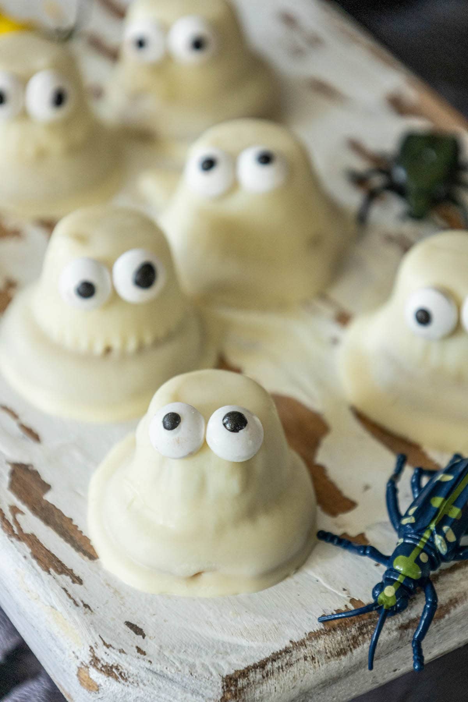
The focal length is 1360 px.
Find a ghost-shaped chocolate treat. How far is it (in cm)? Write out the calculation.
Pixel: (204, 493)
Opposite edges: (139, 587), (269, 396)
Apparent size = √((269 - 139)² + (587 - 396)²) = 231 px
Actual size ≈ 4.4 cm
Depth = focal length × actual size / apparent size = 1360 × 4.4 / 231 = 25.9 cm
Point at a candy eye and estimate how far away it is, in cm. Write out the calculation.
Pixel: (234, 434)
Opposite edges: (210, 416), (257, 451)
Apparent size = √((257 - 210)² + (451 - 416)²) = 59 px
Actual size ≈ 1.1 cm
Depth = focal length × actual size / apparent size = 1360 × 1.1 / 59 = 25.4 cm
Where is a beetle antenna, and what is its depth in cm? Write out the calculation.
Pixel: (351, 613)
Opposite edges: (318, 621), (380, 605)
Apparent size = √((380 - 318)² + (621 - 605)²) = 64 px
Actual size ≈ 1.2 cm
Depth = focal length × actual size / apparent size = 1360 × 1.2 / 64 = 25.5 cm
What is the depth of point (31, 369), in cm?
28.9
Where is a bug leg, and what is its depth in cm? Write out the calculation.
Pixel: (424, 624)
Opposite edges: (415, 670), (431, 582)
Apparent size = √((431 - 415)² + (670 - 582)²) = 89 px
Actual size ≈ 1.6 cm
Depth = focal length × actual size / apparent size = 1360 × 1.6 / 89 = 24.4 cm
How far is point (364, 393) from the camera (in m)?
0.30
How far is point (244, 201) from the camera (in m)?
0.31
